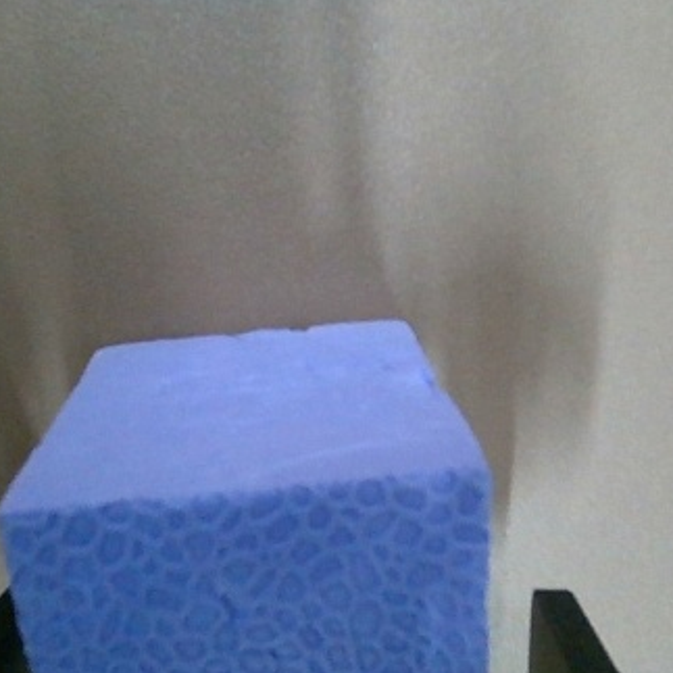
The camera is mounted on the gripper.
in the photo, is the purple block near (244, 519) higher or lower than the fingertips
higher

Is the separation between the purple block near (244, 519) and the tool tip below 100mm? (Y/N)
Y

